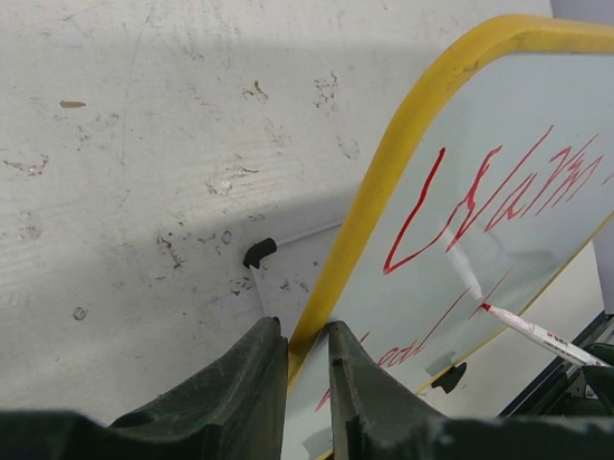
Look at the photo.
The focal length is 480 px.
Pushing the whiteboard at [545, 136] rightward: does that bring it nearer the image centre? no
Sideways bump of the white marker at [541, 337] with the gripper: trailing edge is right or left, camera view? left
